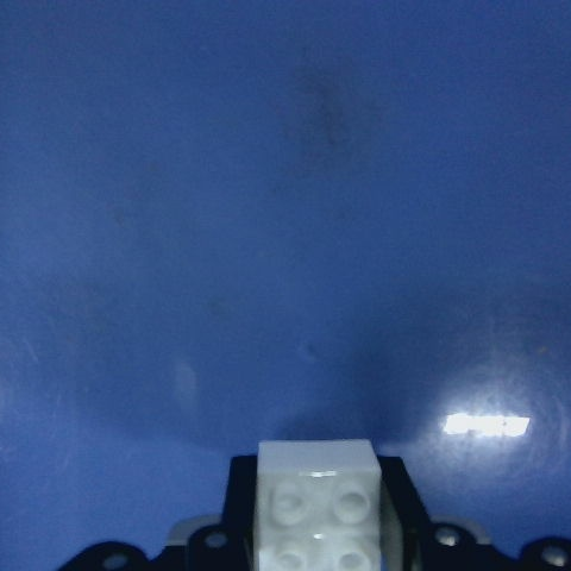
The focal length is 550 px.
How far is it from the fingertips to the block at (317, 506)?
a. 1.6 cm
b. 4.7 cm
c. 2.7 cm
a.

